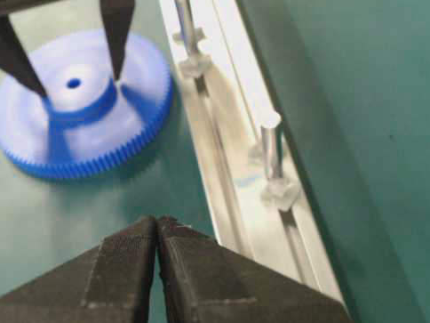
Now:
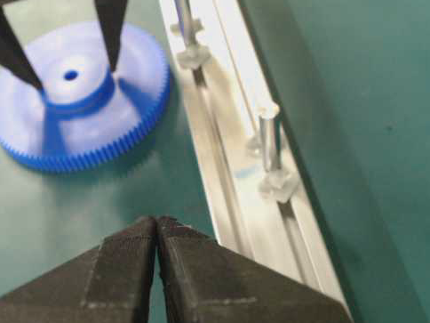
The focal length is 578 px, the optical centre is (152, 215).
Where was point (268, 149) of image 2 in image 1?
[270, 158]
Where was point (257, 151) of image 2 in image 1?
[258, 159]
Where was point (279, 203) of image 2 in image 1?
[280, 211]
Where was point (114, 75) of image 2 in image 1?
[117, 83]
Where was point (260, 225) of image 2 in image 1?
[262, 232]
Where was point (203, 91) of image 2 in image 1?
[205, 98]
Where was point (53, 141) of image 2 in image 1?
[57, 148]
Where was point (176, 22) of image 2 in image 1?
[178, 30]
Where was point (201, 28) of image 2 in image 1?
[203, 36]
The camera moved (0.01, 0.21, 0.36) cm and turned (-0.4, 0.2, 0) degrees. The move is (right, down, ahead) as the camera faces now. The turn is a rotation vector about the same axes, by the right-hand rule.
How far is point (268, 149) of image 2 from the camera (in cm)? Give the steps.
Same point in image 1: (270, 158)
Lens distortion: small
With the camera's turn undone = (270, 158) rotated by (0.4, -0.2, 0) degrees = (268, 154)
Disparity in y = 154 - 149 = 5 px, too small to triangulate
Depth by eye ≈ 33.4 cm
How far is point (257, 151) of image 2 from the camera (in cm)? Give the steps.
Same point in image 1: (258, 159)
Lens distortion: small
With the camera's turn undone = (258, 159) rotated by (0.4, -0.2, 0) degrees = (256, 155)
Disparity in y = 155 - 151 = 4 px, too small to triangulate
Depth by eye ≈ 36.0 cm
